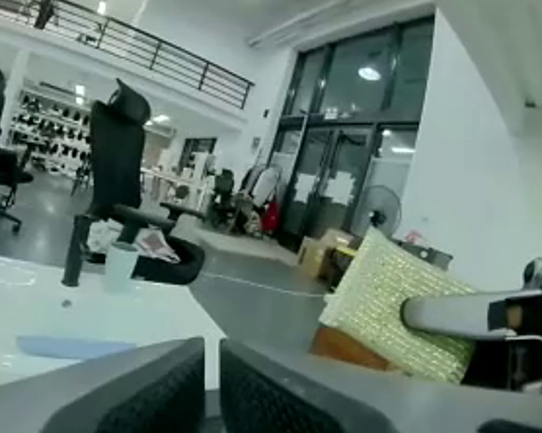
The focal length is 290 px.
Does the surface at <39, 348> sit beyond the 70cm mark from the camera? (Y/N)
N.
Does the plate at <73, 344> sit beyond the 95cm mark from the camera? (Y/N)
N.
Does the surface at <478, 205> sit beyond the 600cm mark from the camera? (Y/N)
N.
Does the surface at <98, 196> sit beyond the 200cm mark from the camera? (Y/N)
N.
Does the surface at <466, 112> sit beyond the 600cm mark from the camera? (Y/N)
N.
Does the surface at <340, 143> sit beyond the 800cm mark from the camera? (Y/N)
N.
